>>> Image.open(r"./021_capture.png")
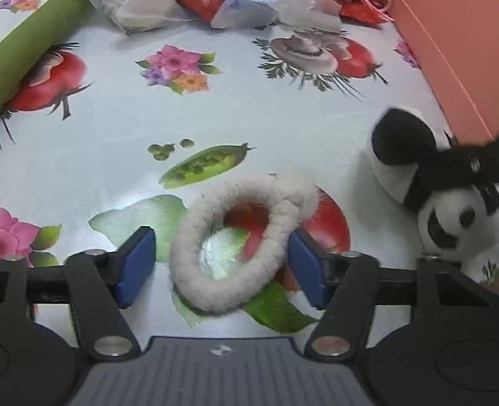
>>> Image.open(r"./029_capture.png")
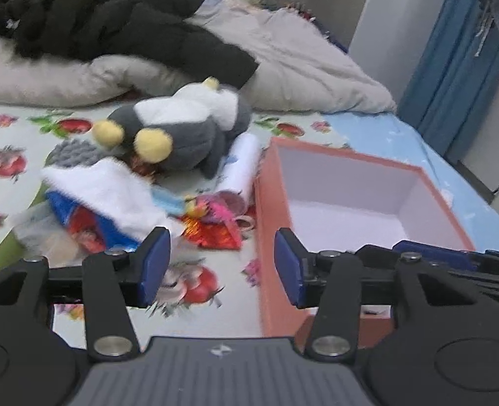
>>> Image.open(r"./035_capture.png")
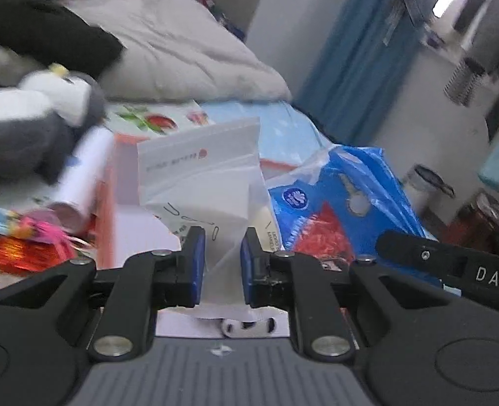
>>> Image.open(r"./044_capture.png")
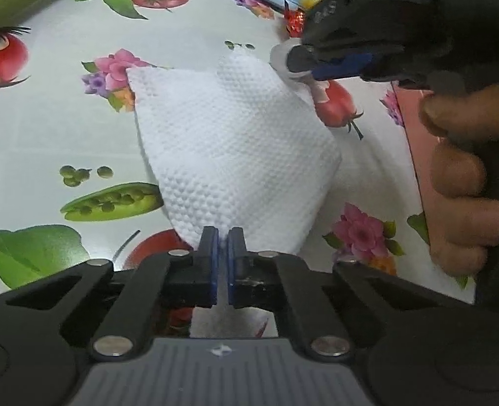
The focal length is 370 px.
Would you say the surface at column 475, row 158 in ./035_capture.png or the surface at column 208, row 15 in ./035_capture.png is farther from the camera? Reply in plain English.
Between the surface at column 475, row 158 in ./035_capture.png and the surface at column 208, row 15 in ./035_capture.png, the more distant from the lens is the surface at column 475, row 158 in ./035_capture.png.
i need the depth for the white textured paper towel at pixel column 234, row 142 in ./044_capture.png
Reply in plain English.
The estimated depth of the white textured paper towel at pixel column 234, row 142 in ./044_capture.png from the camera is 19.8 cm.
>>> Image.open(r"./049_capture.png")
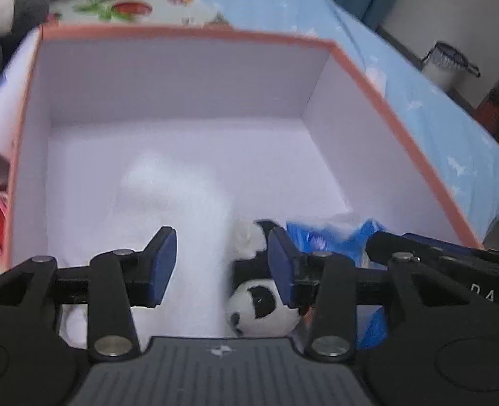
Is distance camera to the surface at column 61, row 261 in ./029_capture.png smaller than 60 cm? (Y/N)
Y
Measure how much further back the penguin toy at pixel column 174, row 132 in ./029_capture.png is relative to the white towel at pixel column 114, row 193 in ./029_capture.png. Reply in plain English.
The depth offset of the penguin toy at pixel column 174, row 132 in ./029_capture.png relative to the white towel at pixel column 114, row 193 in ./029_capture.png is 8.4 cm.
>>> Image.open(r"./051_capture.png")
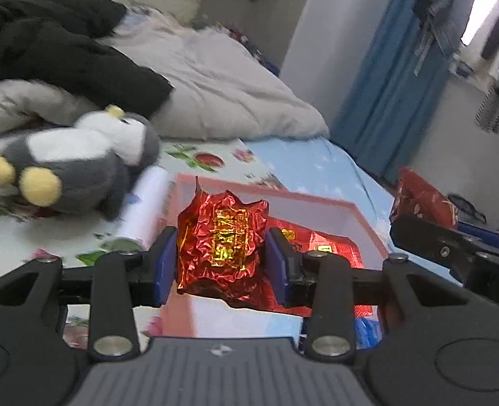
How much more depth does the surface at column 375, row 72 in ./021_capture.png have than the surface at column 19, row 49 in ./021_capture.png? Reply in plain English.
Along the viewing axis, the surface at column 375, row 72 in ./021_capture.png lies beyond the surface at column 19, row 49 in ./021_capture.png by 10.9 cm.
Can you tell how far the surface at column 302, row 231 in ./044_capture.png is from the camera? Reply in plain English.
The estimated depth of the surface at column 302, row 231 in ./044_capture.png from the camera is 18.5 cm.
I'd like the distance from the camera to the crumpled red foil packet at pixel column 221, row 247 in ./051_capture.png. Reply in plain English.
The range from the camera to the crumpled red foil packet at pixel column 221, row 247 in ./051_capture.png is 14.7 cm.
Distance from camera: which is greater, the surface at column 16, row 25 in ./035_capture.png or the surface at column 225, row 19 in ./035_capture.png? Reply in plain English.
Depth comparison of the surface at column 16, row 25 in ./035_capture.png and the surface at column 225, row 19 in ./035_capture.png: the farther is the surface at column 225, row 19 in ./035_capture.png.
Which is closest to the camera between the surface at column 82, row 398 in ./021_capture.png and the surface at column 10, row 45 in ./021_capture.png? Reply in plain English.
Checking the surface at column 82, row 398 in ./021_capture.png against the surface at column 10, row 45 in ./021_capture.png, the one with less depth is the surface at column 82, row 398 in ./021_capture.png.
